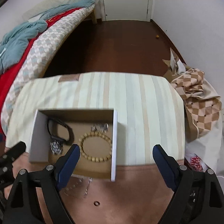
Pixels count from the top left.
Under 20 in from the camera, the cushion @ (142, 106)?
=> yes
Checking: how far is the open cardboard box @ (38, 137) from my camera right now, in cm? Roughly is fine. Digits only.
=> 19
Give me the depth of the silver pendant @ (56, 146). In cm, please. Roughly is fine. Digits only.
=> 22
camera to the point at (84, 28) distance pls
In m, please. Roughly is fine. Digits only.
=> 1.39
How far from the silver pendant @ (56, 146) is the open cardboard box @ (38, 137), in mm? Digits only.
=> 50
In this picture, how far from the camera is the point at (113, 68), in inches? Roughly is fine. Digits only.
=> 36
